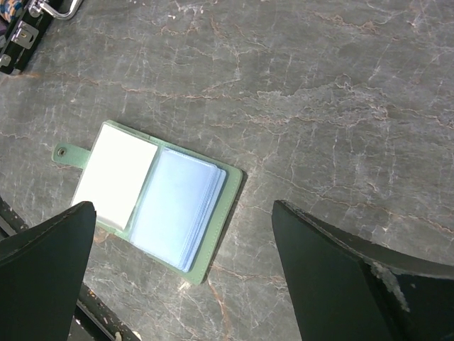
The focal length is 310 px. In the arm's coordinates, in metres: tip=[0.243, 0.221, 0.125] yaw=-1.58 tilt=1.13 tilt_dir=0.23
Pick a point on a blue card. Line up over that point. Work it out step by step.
Blue card: at (181, 206)
Going straight down, the gripper lands at: (248, 215)
Error right in the picture ≈ -0.057 m
Error up in the picture ≈ 0.008 m
Picture right, in the arm's axes = (cos(yaw), sin(yaw)) = (cos(-1.58), sin(-1.58)) = (-0.009, -1.000)
Picture up, in the arm's axes = (-sin(yaw), cos(yaw)) = (1.000, -0.009)
Move = error right · picture right + error up · picture up = -0.057 · (-0.009, -1.000) + 0.008 · (1.000, -0.009) = (0.009, 0.057) m
New position = tip + move = (0.243, 0.221) + (0.009, 0.057) = (0.252, 0.278) m
Length of the move = √(0.009² + 0.057²) = 0.058 m
Already lined up (within 0.02 m)? 0.058 ≥ 0.02, so no
